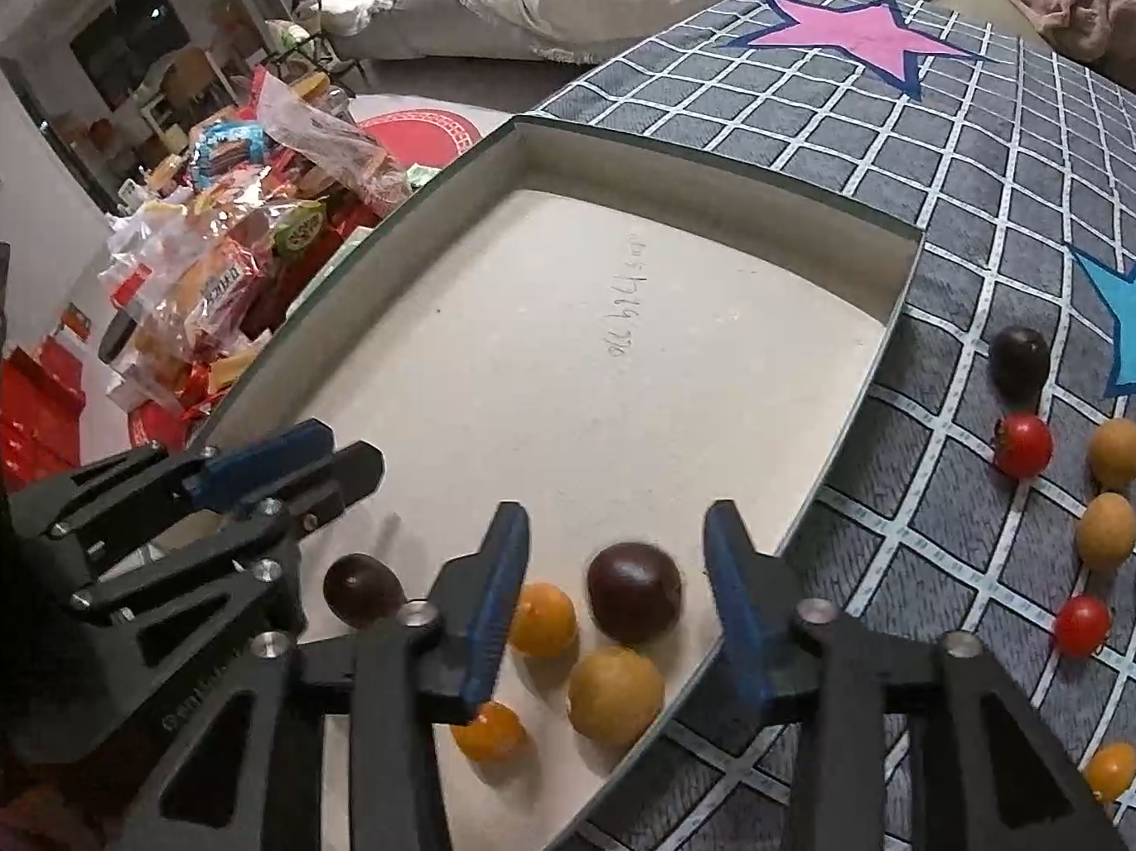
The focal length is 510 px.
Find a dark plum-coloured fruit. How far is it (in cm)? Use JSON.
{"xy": [633, 593], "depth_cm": 12.4}
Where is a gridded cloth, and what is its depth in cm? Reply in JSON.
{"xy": [998, 171], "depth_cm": 20.5}
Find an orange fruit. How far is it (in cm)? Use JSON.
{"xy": [543, 619], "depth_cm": 12.7}
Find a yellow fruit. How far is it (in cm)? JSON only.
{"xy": [615, 694], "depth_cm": 10.9}
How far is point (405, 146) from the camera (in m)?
0.73
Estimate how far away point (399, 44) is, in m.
1.61
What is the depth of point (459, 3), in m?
1.20
